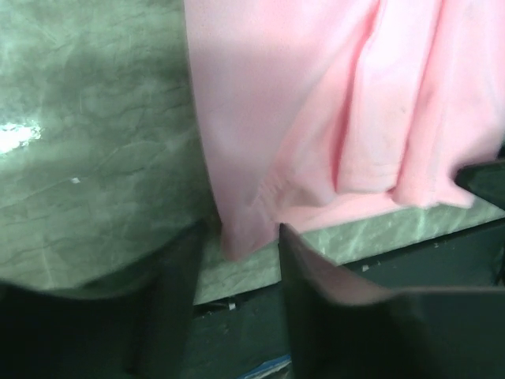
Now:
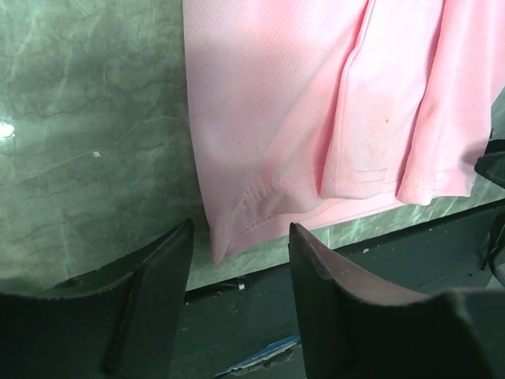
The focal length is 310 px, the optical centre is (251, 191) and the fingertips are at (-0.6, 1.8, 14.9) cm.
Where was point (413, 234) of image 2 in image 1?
[418, 251]
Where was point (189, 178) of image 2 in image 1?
[173, 202]
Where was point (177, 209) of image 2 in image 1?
[161, 231]
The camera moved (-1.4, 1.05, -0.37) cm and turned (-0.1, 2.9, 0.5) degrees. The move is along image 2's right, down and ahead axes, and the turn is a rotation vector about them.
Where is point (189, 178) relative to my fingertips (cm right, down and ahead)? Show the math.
Match in image 1: (173, 202)
Lens distortion: small
With the camera's turn undone = (173, 202) rotated by (0.1, -2.9, -0.5) degrees = (156, 202)
Disparity in x = 156 - 189 = -33 px
Pixels from centre = 156 - 251 = -95 px
Depth = (focal length * move right - pixels from centre * move ahead) / disparity = (310 * (-1.4) - (-95) * (-0.37)) / (-33) = (-434 - 35.15) / (-33) = -469.15 / (-33) = 14.2 cm
Right of the camera = (x - centre x) * depth / focal length = (189 - 251) * 14.2 / 310 = -2.8 cm
Down from the camera = (y - centre y) * depth / focal length = (178 - 191) * 14.2 / 310 = -0.6 cm
Offset = (right, down, depth) - fingertips = (-2.8, -0.6, 14.2) - (-0.6, 1.8, 14.9) = (-2.2, -2.4, -0.7) cm
Would closing now pinch that exact spot? no
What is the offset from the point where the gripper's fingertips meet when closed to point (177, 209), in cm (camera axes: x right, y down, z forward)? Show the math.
Match in image 1: (161, 231)
Lens distortion: small
With the camera's turn undone = (161, 231) rotated by (0.1, -2.9, -0.5) degrees = (144, 232)
Disparity in x = 144 - 177 = -33 px
Pixels from centre = 144 - 251 = -107 px
Depth = (focal length * move right - pixels from centre * move ahead) / disparity = (310 * (-1.4) - (-107) * (-0.37)) / (-33) = (-434 - 39.59) / (-33) = -473.59 / (-33) = 14.4 cm
Right of the camera = (x - centre x) * depth / focal length = (177 - 251) * 14.4 / 310 = -3.4 cm
Down from the camera = (y - centre y) * depth / focal length = (209 - 191) * 14.4 / 310 = 0.8 cm
Offset = (right, down, depth) - fingertips = (-3.4, 0.8, 14.4) - (-0.6, 1.8, 14.9) = (-2.8, -1.0, -0.5) cm
Would closing now pinch that exact spot? maybe
